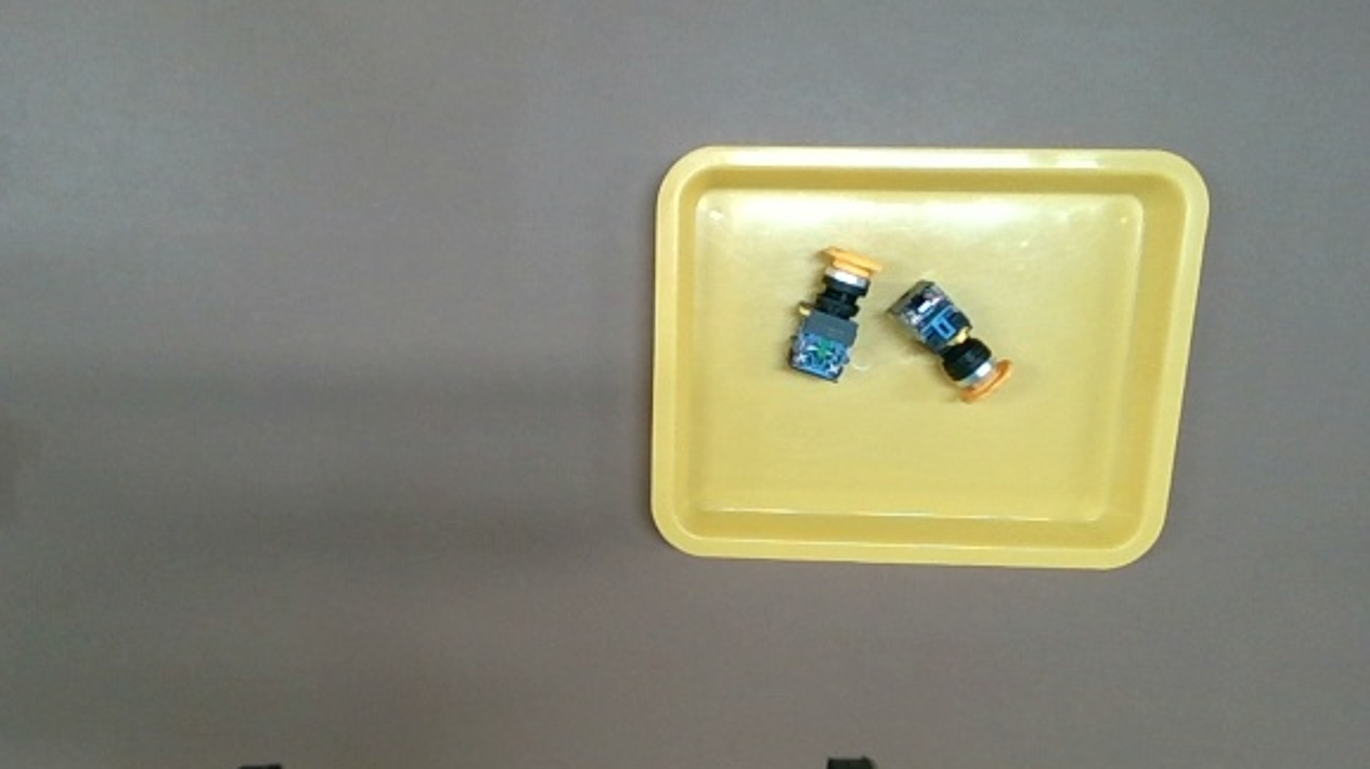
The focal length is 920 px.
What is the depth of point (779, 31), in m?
0.56
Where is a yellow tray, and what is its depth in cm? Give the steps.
Pixel: (921, 514)
Edge pixels: (654, 348), (1188, 361)
Size in the image = √((1188 - 654)² + (361 - 348)²) = 534 px
Real size ≈ 33.6 cm
Depth = focal length × real size / size in the image = 920 × 33.6 / 534 = 57.9 cm
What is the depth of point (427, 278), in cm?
61.3
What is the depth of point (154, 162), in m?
0.61
